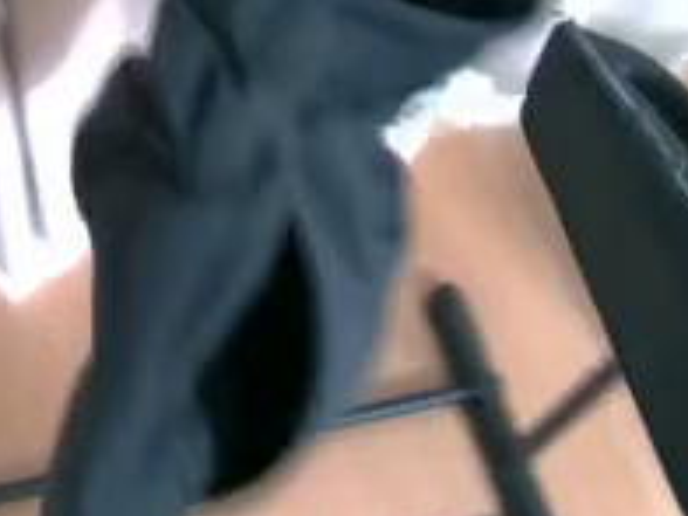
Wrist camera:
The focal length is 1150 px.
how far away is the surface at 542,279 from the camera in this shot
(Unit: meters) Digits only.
1.50
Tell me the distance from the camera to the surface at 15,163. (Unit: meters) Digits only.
1.20
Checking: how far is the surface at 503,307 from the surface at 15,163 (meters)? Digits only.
0.61
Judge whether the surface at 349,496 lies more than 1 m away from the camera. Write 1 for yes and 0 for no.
1
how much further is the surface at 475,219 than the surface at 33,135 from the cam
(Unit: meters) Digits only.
0.35
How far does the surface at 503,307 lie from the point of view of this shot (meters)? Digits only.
1.48
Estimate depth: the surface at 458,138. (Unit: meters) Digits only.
1.58
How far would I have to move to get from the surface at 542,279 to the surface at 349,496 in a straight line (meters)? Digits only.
0.37
